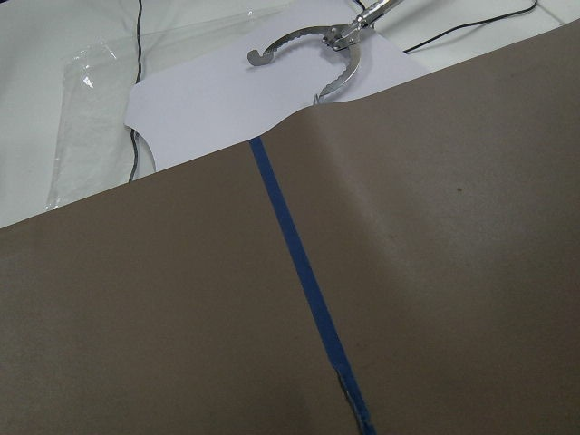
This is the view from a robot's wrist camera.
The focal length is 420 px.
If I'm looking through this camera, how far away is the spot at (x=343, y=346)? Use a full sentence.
Measured from the camera, the spot at (x=343, y=346) is 0.250 meters away.

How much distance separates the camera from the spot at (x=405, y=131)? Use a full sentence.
Measured from the camera, the spot at (x=405, y=131) is 0.330 meters away.

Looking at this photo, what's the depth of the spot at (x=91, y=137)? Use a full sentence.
Seen from the camera, the spot at (x=91, y=137) lies at a depth of 0.546 meters.

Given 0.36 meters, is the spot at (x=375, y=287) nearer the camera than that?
Yes

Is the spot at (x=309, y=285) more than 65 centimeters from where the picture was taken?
No

